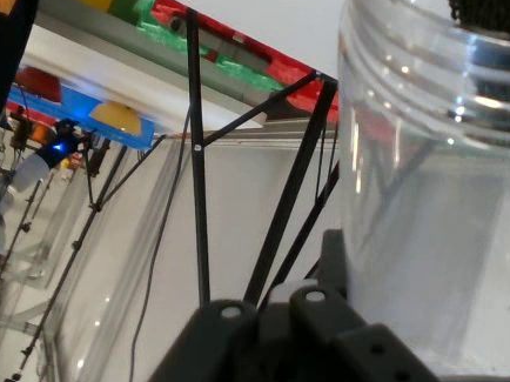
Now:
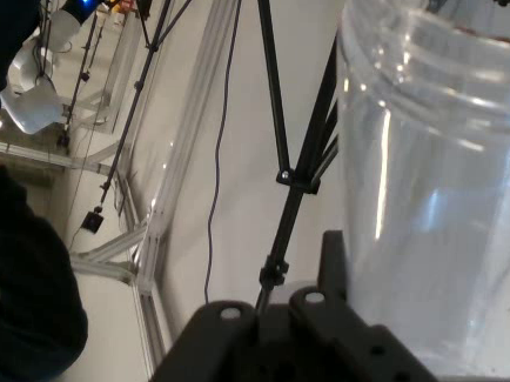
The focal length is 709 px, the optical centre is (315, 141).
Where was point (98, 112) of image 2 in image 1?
[33, 265]
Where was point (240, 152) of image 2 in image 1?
[174, 324]
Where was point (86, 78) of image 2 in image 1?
[27, 228]
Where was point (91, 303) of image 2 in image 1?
out of view
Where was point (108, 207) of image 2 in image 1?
[29, 373]
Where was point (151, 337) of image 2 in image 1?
out of view
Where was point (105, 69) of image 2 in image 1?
[46, 222]
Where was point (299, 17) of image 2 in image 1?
[245, 189]
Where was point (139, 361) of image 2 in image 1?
out of view
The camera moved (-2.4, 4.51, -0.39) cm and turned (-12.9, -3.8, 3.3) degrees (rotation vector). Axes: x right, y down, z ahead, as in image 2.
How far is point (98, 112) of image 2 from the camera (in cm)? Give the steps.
Same point in image 1: (33, 265)
Lens distortion: small
Corrected for the turn = (33, 265) rotated by (12.9, 3.8, -3.3) degrees = (93, 117)
Shift in x = 93 - 98 = -5 px, too small to triangulate
Depth by eye ≈ 623.3 cm
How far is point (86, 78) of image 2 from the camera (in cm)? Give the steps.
Same point in image 1: (27, 228)
Lens distortion: small
Corrected for the turn = (27, 228) rotated by (12.9, 3.8, -3.3) degrees = (82, 82)
Shift in x = 82 - 86 = -4 px, too small to triangulate
Depth by eye ≈ 622.2 cm
